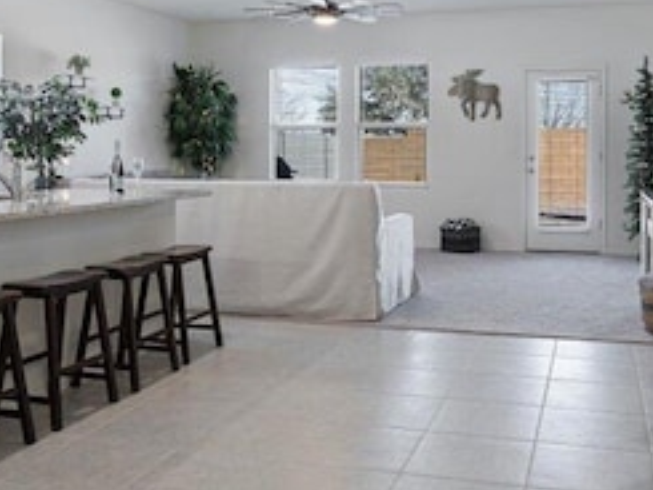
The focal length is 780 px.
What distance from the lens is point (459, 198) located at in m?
8.91

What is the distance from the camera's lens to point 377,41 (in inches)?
354

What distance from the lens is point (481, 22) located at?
28.2 feet

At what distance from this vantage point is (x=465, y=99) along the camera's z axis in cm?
873

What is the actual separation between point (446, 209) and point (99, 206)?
5674mm

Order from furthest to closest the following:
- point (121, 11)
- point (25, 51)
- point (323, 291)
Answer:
point (121, 11), point (25, 51), point (323, 291)

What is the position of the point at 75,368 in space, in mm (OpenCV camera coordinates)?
(-1098, 527, 3683)

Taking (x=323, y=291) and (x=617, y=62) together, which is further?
(x=617, y=62)

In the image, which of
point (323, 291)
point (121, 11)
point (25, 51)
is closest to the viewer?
point (323, 291)

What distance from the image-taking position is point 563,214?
28.0 feet

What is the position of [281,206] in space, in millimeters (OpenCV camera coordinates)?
(-292, -292, 5442)

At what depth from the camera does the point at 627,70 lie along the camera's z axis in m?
8.12

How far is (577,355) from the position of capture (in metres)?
4.35

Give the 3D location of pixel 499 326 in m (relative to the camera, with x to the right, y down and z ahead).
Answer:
(1.14, 0.50, 5.07)

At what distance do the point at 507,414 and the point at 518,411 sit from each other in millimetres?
62

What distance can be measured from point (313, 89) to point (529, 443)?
22.7ft

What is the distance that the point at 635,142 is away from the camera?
781 centimetres

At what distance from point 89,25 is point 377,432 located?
5.99 metres

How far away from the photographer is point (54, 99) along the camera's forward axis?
12.9 ft

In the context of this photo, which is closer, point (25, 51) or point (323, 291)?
point (323, 291)

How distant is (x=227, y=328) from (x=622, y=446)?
2.80 meters

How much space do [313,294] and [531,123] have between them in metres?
4.30
